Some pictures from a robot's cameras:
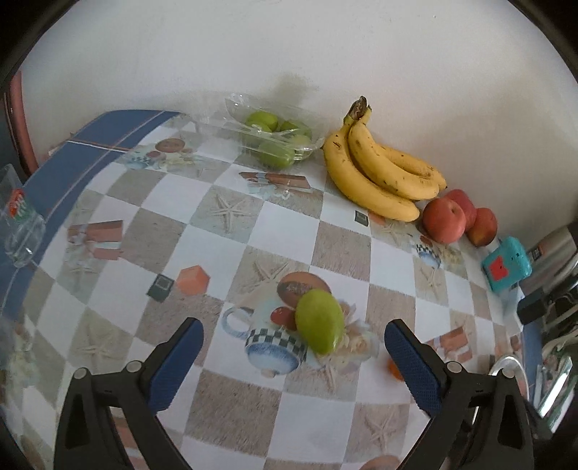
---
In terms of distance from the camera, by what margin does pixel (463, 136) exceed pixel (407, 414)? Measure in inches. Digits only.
4.6
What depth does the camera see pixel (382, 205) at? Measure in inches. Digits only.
10.7
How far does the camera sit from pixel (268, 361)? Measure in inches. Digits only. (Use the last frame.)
6.5
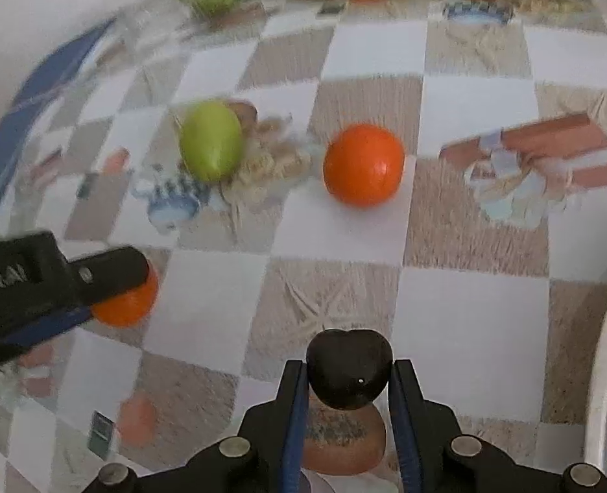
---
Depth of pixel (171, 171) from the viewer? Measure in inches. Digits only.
10.2
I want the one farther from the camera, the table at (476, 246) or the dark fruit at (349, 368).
table
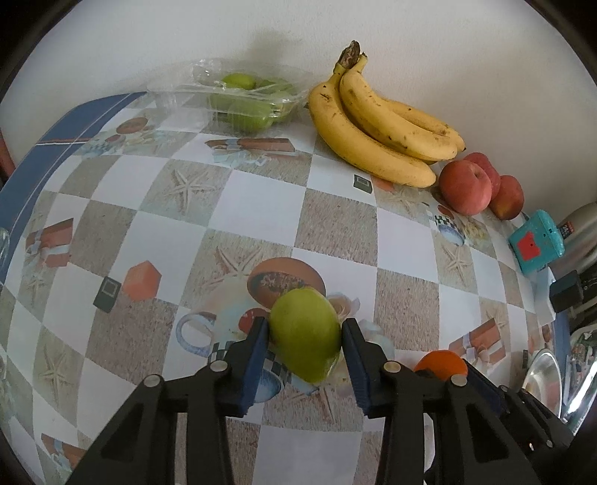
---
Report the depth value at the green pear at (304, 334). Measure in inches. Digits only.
4.2
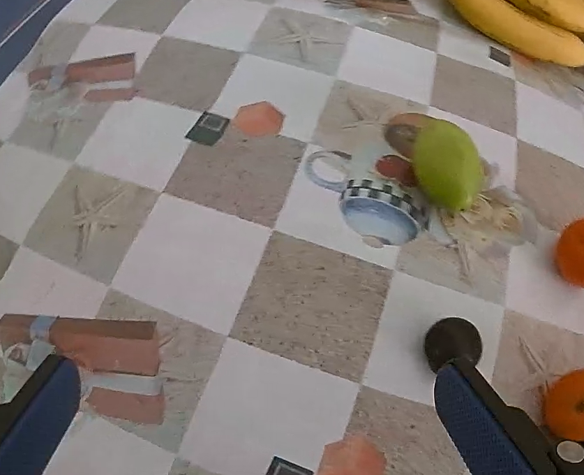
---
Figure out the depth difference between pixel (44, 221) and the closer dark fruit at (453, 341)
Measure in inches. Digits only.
1.5
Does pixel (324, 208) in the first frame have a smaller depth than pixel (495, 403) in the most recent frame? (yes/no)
no
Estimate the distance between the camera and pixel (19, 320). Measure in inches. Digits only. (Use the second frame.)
2.9
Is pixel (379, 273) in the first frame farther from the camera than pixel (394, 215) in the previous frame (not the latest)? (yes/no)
yes
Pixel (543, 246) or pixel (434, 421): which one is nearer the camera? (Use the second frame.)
pixel (434, 421)
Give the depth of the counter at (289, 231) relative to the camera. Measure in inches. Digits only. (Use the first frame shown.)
9.3
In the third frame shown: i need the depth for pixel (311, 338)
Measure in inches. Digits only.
4.2
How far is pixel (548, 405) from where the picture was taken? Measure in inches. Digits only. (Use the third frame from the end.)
4.9
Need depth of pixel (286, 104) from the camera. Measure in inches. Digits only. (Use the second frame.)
9.7
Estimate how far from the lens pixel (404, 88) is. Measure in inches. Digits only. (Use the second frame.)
8.6
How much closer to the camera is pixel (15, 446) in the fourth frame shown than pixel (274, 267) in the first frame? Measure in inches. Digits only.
5.7
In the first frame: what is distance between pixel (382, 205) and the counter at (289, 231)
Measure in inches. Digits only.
5.3
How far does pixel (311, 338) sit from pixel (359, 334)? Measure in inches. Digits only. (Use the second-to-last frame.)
0.9
